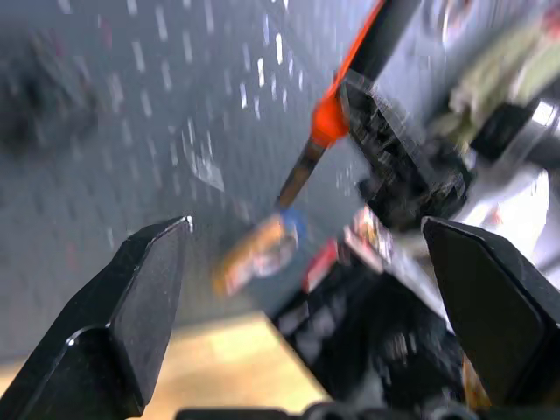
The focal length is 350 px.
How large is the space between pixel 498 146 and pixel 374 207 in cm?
9.1

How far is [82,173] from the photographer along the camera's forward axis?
25.0cm

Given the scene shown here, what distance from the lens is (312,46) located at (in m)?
0.338

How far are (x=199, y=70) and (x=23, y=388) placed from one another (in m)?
0.255

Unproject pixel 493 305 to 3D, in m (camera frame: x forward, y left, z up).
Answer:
(0.074, -0.047, -0.021)

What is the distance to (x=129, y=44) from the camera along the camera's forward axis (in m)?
0.216

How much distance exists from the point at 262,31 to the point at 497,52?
65.8 cm

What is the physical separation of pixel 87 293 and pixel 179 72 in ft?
0.746

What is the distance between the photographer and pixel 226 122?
1.062 ft

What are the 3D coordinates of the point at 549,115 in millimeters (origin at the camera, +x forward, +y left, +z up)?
(211, -168, 58)

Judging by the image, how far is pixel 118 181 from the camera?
27.8cm

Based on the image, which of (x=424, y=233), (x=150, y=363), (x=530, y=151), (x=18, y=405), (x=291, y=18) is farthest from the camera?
(x=291, y=18)

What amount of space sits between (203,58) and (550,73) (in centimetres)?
76.3

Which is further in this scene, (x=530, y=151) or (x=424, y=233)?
(x=530, y=151)

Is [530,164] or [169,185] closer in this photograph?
[530,164]

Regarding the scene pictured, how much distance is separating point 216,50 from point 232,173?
0.140m

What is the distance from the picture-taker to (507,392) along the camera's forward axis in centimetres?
7.0

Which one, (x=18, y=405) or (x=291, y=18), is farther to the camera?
(x=291, y=18)

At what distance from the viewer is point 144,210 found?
31.9 cm

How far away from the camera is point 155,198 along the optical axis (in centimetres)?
31.9

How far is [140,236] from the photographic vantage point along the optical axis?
8.1cm

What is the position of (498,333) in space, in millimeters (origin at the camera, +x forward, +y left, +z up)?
(72, -47, -26)

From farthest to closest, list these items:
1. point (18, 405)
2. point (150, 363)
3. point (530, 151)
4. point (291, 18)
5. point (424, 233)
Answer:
point (291, 18)
point (530, 151)
point (424, 233)
point (150, 363)
point (18, 405)
